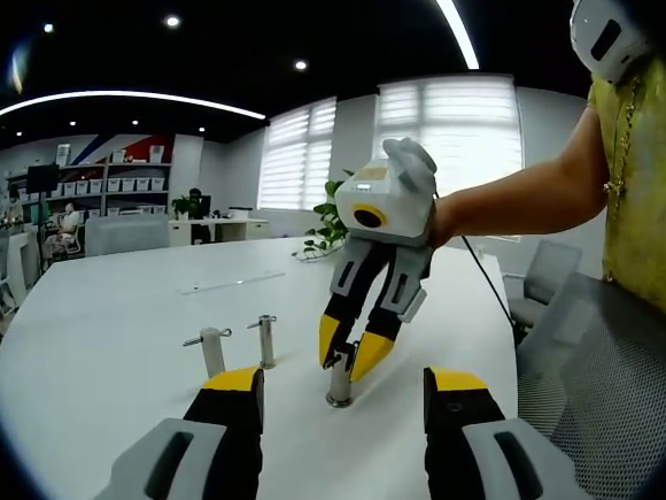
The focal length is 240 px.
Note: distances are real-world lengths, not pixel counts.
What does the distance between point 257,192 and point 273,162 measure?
653mm

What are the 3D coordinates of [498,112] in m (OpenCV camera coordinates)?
(1.706, -1.480, 1.786)

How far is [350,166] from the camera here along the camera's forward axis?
2971 millimetres

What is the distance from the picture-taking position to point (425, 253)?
0.638 ft

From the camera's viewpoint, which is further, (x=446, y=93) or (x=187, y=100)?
(x=187, y=100)

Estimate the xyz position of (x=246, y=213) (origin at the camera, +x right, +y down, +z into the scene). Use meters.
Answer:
(-1.407, -0.608, 3.738)

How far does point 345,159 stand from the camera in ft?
9.925

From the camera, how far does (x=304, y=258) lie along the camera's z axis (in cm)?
90.3

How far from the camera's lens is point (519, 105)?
62.96 inches

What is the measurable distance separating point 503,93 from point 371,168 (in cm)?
285.6

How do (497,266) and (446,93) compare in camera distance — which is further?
(446,93)

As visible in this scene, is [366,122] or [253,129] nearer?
[366,122]

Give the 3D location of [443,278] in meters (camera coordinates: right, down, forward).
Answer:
(0.369, 0.092, 0.744)

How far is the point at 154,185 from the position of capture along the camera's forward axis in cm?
383.9

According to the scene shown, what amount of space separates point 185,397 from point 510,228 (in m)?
0.384

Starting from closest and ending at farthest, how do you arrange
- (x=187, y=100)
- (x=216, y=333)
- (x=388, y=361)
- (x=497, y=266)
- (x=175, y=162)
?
1. (x=216, y=333)
2. (x=388, y=361)
3. (x=497, y=266)
4. (x=187, y=100)
5. (x=175, y=162)

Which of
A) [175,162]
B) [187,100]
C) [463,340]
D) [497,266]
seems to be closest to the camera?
[463,340]

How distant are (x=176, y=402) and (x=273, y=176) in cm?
424.4

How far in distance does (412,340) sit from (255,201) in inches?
176.60

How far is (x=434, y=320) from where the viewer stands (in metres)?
0.410

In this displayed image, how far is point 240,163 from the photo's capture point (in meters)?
4.695

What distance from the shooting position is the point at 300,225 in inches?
143.26

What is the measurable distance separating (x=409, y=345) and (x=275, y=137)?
4473mm
